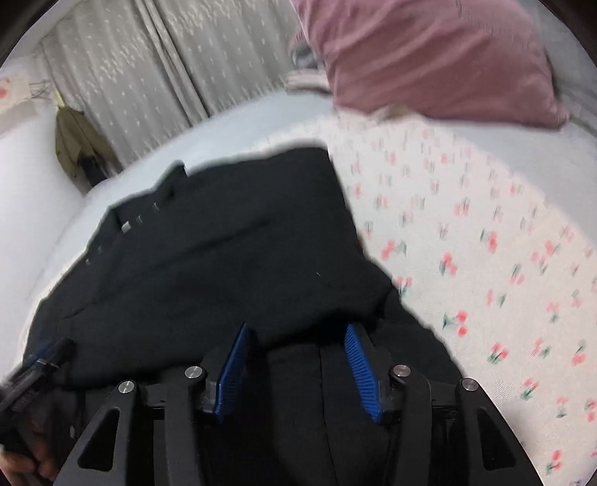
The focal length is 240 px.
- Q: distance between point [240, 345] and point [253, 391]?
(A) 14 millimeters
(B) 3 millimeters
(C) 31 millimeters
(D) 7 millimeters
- (C) 31 millimeters
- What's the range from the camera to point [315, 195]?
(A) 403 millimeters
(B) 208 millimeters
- (B) 208 millimeters
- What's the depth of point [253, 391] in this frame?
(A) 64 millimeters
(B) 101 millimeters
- (B) 101 millimeters
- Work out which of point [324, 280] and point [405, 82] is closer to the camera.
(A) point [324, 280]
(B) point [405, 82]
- (A) point [324, 280]
